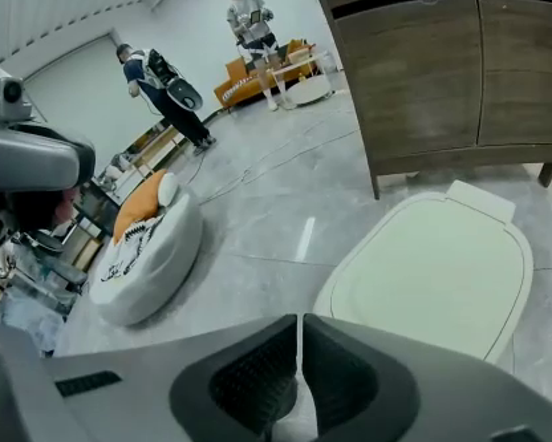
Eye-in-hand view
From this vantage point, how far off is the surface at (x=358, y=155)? I'd estimate 103 centimetres.
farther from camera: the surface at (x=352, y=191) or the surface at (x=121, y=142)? The surface at (x=121, y=142), I'd say.
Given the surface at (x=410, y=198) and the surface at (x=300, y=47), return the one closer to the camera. It looks like the surface at (x=410, y=198) is nearer.
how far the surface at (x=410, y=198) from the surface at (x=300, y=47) About 342 centimetres.
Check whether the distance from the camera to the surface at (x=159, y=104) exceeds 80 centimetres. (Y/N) Y
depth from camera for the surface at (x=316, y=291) It's 67 centimetres away.
